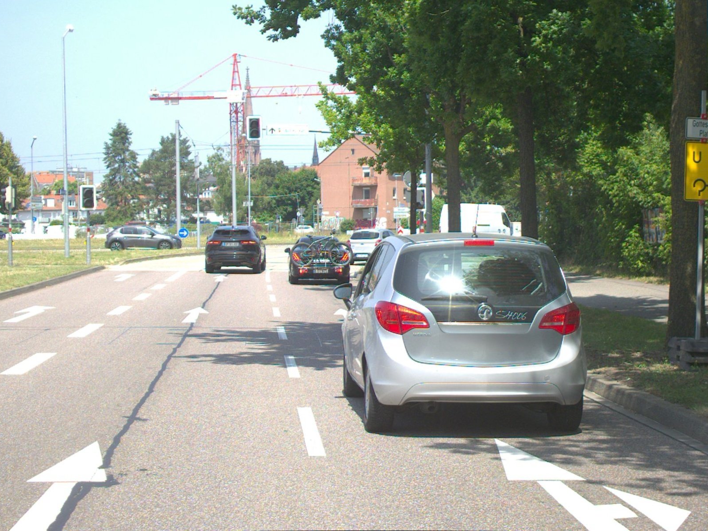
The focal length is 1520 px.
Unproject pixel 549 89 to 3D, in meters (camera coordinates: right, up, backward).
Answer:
(3.78, 3.39, -29.31)

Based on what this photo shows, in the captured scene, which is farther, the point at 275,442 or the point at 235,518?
the point at 275,442

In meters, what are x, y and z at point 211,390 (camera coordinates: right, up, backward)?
(-1.42, -1.25, -15.17)

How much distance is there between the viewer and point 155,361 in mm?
18398

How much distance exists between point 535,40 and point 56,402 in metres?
13.4

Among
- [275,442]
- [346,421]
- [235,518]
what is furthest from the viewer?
[346,421]

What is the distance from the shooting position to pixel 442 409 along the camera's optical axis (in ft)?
35.5

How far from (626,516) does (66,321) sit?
1839 centimetres

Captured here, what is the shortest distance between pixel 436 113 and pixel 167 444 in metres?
28.0

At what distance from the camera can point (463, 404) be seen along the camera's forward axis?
10.8 meters

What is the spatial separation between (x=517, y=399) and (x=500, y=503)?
1998 millimetres

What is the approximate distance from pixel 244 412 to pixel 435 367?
2921mm

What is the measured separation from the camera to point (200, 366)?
59.0ft

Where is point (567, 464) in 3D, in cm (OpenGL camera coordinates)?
(148, -137, -1053)

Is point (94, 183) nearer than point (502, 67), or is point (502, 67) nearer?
point (502, 67)

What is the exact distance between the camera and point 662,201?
38447 mm

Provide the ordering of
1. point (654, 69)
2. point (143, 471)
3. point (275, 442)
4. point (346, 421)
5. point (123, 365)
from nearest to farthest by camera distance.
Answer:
1. point (143, 471)
2. point (275, 442)
3. point (346, 421)
4. point (123, 365)
5. point (654, 69)

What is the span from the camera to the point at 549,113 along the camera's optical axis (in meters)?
29.5

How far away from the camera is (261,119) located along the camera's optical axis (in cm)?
6170

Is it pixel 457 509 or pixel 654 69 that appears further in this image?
pixel 654 69

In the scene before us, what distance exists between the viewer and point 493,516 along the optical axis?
27.8ft

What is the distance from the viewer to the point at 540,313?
1091 cm

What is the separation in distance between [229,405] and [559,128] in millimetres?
17322
